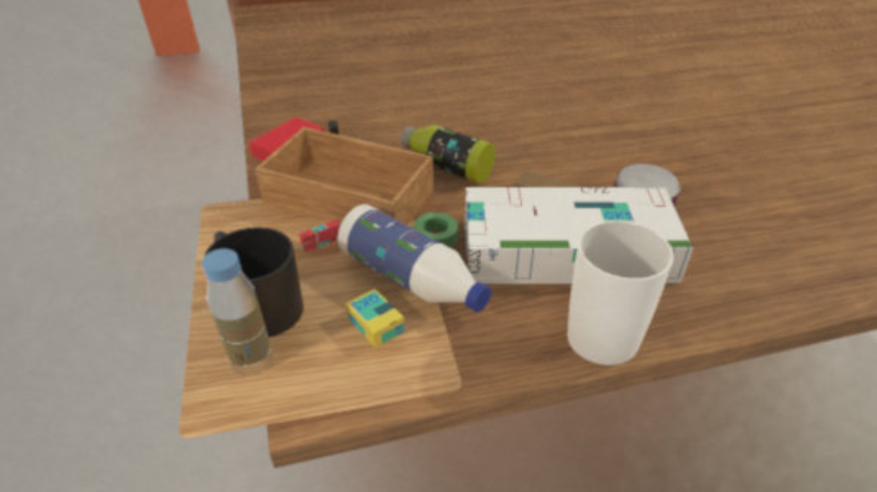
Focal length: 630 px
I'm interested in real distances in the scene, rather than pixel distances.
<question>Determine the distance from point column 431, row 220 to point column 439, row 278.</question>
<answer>15.1 cm</answer>
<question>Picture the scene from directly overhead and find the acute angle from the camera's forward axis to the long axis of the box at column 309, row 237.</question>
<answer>56 degrees</answer>
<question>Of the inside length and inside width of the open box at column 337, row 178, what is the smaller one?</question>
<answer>10.7 cm</answer>
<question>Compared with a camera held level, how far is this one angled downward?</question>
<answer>39 degrees</answer>
